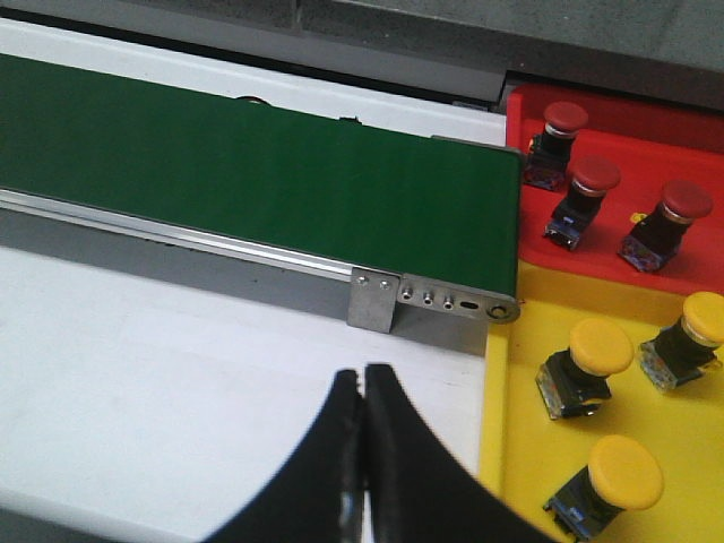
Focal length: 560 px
**How far up or down in the gripper frame must the TCP shift to be aligned with the yellow button at (x=627, y=477)?**
Jog 5.3 in down.

**Identify whether the end effector should move up or down in the wrist image to point at the yellow tray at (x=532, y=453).**
In the picture, down.

**Where does the red button at (x=682, y=197) sit, left or right, with respect to the gripper?**
Right.

**How much do the fingers need to go left or right to get in line with the yellow tray?**
From here, 4.3 in right.

**lateral delta fingertips to the yellow button at (x=627, y=477)**
It comes to 5.2 in right.

